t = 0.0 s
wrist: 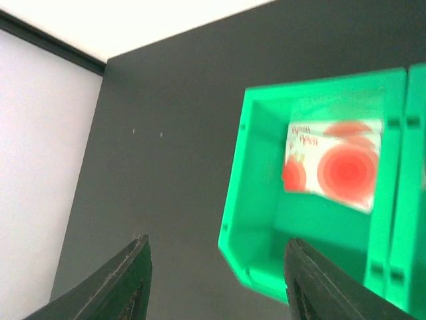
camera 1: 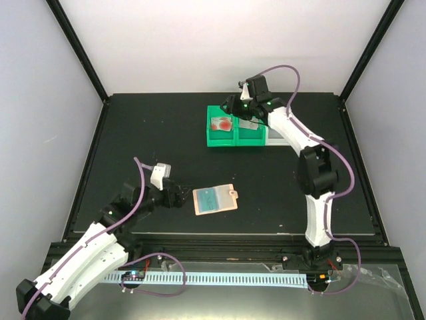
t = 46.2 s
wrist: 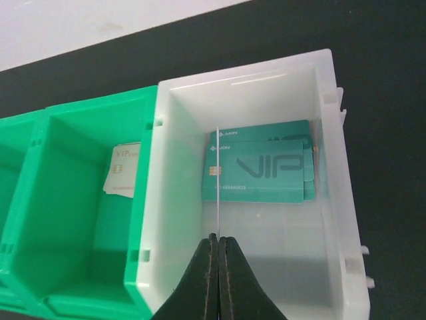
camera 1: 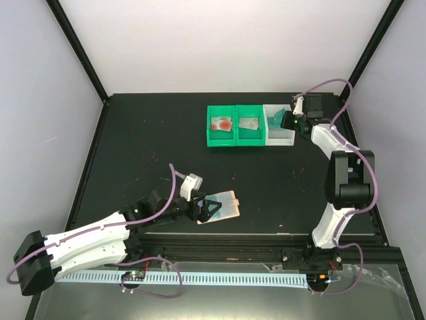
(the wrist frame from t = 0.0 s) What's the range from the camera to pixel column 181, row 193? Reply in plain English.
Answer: Relative to the camera, pixel column 181, row 193 sits at a depth of 37.8 centimetres.
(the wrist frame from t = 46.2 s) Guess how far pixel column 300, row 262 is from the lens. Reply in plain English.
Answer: Along the camera's viewing axis, pixel column 300, row 262 is 19.4 centimetres out.
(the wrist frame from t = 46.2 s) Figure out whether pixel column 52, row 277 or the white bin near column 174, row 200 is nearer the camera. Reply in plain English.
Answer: The nearer to the camera, of the white bin near column 174, row 200 and pixel column 52, row 277, is the white bin near column 174, row 200.
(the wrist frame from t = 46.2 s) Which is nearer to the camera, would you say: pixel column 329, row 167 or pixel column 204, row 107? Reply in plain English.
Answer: Of pixel column 329, row 167 and pixel column 204, row 107, the camera is closer to pixel column 329, row 167.
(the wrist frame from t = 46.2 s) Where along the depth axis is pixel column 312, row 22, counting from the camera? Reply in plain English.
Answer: The depth of pixel column 312, row 22 is 26.4 centimetres.
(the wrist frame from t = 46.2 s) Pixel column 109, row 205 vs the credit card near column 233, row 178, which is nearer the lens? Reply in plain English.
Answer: Of pixel column 109, row 205 and the credit card near column 233, row 178, nearest the camera position is the credit card near column 233, row 178.
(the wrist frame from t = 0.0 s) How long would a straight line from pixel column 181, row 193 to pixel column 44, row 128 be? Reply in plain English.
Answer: The direct distance between pixel column 181, row 193 and pixel column 44, row 128 works out to 42.8 centimetres.
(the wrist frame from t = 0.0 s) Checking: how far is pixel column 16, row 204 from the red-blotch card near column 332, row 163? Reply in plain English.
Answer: The distance separating pixel column 16, row 204 and the red-blotch card near column 332, row 163 is roughly 64.4 centimetres.
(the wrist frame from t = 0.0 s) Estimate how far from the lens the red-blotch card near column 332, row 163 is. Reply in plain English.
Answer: Measured from the camera, the red-blotch card near column 332, row 163 is 24.1 centimetres away.
